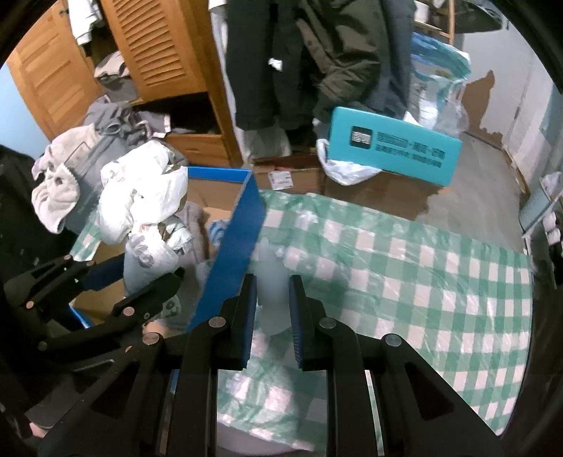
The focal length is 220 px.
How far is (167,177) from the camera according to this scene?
131 mm

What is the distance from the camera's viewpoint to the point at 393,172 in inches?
18.62

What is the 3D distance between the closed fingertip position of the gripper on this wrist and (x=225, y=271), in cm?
14.8

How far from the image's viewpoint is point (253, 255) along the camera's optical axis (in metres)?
0.353

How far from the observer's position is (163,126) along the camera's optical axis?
2.849ft

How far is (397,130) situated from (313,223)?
1.020 feet

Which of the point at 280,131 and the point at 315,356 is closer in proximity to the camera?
the point at 315,356

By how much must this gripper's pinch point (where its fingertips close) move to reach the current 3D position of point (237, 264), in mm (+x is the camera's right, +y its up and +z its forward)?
(-50, -16, 172)

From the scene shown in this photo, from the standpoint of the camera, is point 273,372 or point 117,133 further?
point 117,133

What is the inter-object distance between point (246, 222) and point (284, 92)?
0.404 metres

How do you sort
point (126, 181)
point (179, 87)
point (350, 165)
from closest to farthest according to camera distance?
point (126, 181), point (350, 165), point (179, 87)

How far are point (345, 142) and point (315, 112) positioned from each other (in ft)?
0.355

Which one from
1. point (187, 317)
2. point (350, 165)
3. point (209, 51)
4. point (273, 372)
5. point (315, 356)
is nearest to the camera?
point (315, 356)

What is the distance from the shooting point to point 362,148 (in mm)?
462

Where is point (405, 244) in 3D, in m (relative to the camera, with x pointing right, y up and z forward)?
(0.225, -0.028, 0.318)

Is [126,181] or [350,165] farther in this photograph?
[350,165]

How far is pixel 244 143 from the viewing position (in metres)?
0.755

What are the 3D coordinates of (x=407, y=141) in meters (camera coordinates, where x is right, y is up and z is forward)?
(0.316, 0.200, 0.407)

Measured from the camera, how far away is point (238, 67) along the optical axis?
453 millimetres

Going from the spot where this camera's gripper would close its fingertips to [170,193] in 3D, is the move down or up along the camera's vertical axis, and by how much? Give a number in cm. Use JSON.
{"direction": "up", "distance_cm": 5.9}

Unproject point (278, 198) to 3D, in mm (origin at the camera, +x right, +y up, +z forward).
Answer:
(12, 53, 397)

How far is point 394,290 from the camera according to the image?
293mm

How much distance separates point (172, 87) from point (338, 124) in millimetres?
641

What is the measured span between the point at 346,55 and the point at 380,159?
26.0 cm

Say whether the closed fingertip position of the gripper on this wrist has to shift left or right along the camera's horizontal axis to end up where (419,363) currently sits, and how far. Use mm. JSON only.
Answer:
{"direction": "right", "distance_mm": 48}

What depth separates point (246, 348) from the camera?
0.071m

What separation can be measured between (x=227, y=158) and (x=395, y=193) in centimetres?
68.4
